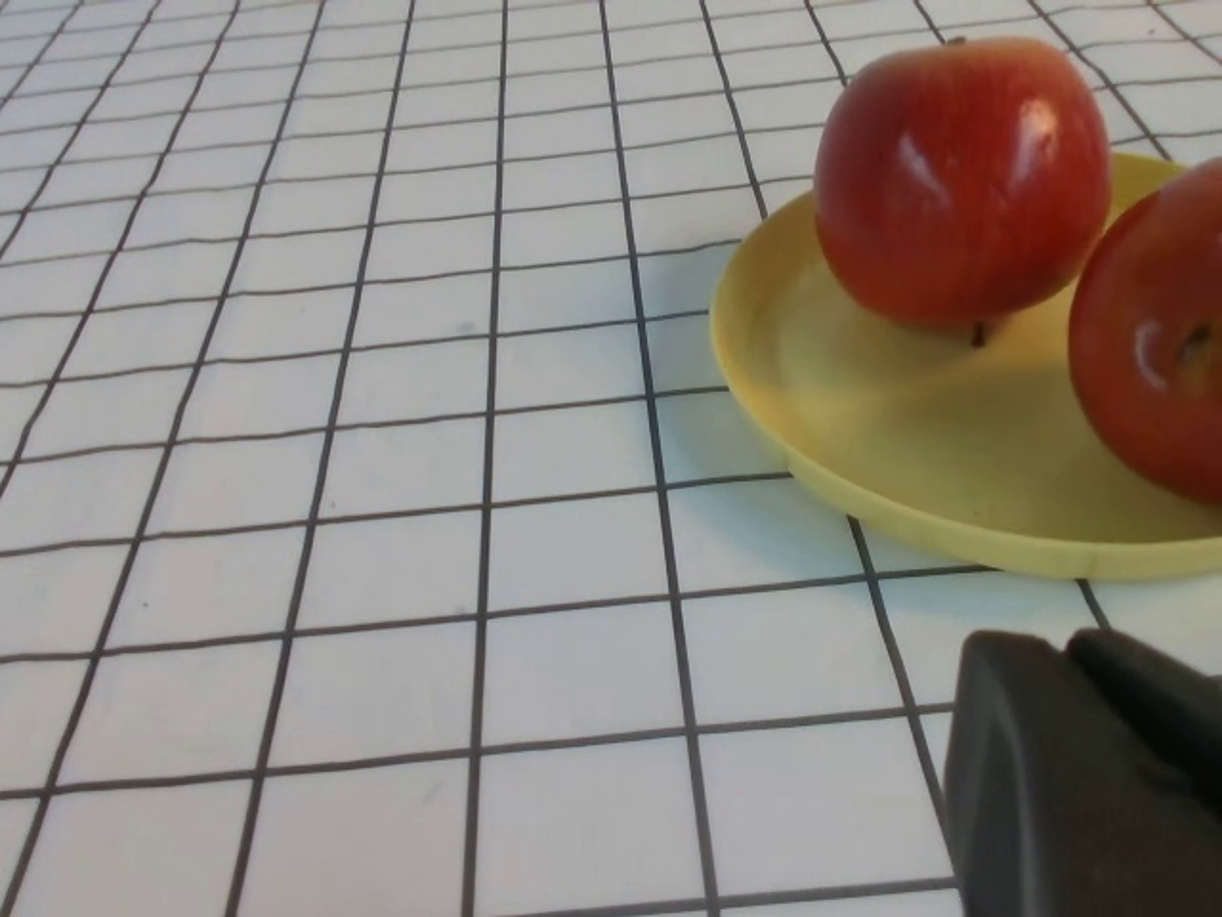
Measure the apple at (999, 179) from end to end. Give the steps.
True span ≈ 7.7 cm
Endpoints: (813, 191), (1111, 172)
Span in the image = √((1111 - 813)² + (191 - 172)²) = 299 px
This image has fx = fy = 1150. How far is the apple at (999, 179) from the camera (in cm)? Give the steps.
Depth = focal length · true span / span in the image = 1150 · 7.7 / 299 = 29.6 cm
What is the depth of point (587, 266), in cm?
39.9
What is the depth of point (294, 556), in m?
0.31
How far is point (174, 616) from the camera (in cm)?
29.9
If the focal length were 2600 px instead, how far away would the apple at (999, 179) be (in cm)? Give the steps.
Depth = focal length · true span / span in the image = 2600 · 7.7 / 299 = 67.0 cm
